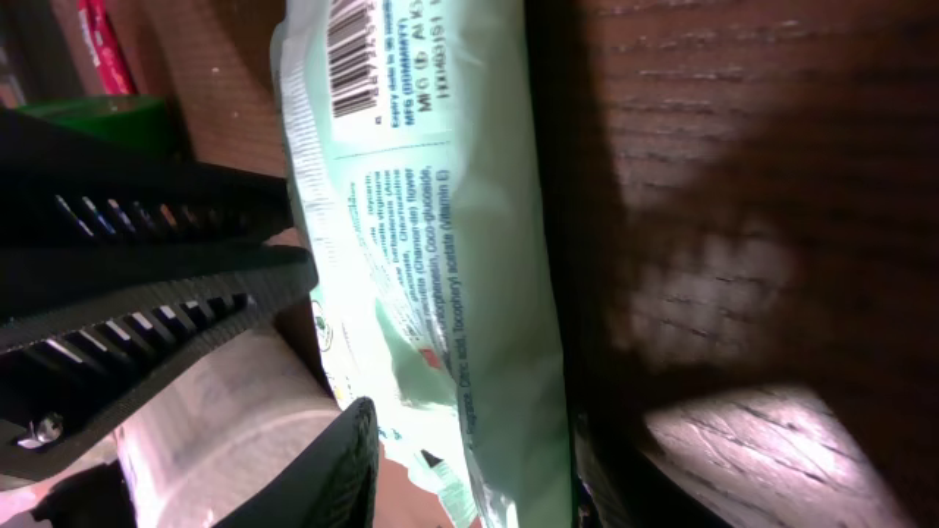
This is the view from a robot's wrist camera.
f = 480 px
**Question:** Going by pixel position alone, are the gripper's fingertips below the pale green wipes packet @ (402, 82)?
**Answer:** yes

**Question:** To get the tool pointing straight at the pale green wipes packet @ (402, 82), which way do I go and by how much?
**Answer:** 0.3 inches to the left, 2.6 inches up

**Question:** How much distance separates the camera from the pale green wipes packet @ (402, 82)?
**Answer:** 2.6 inches

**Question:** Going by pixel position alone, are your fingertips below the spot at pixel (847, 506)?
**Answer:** no

